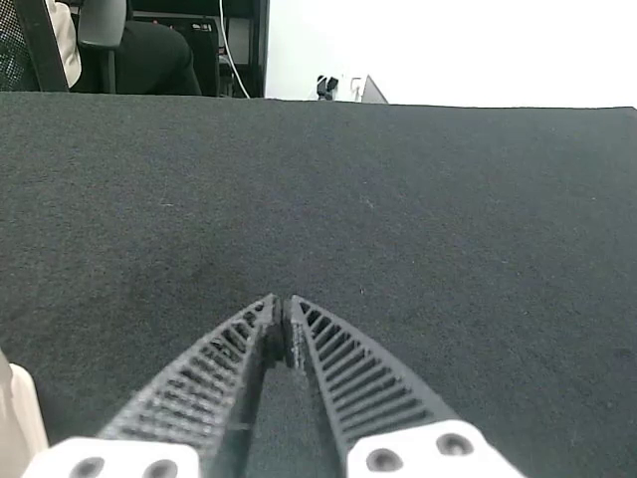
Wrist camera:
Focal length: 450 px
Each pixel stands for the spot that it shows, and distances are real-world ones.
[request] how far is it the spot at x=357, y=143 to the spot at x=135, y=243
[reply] 7.4 inches.
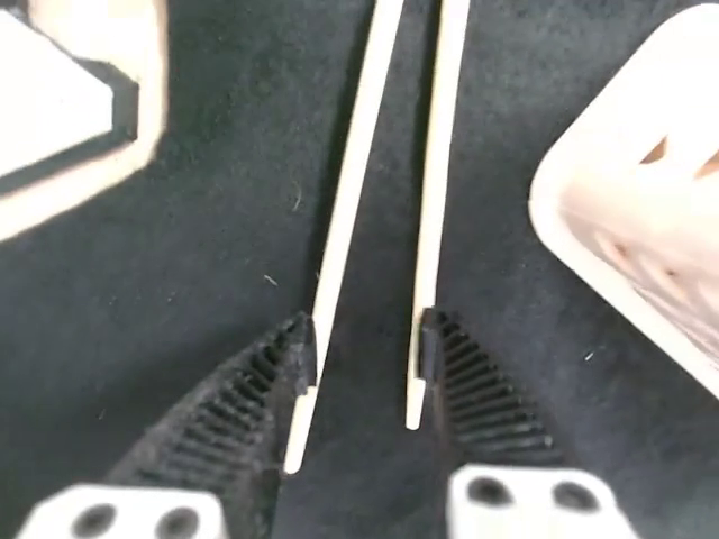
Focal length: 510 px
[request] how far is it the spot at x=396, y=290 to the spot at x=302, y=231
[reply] 1.3 inches.
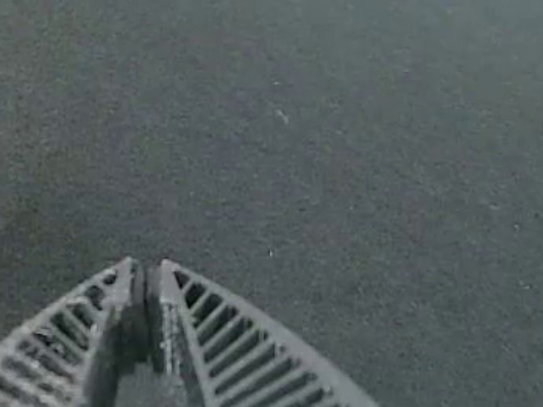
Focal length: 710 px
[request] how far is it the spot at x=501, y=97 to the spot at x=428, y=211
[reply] 4.7 inches.
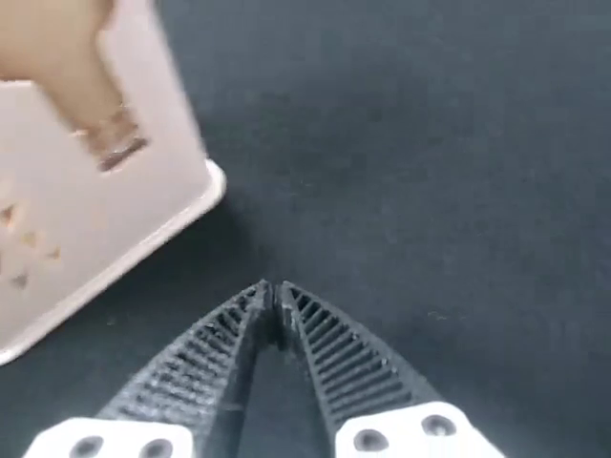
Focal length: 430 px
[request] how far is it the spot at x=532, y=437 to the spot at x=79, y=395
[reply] 6.7 inches.
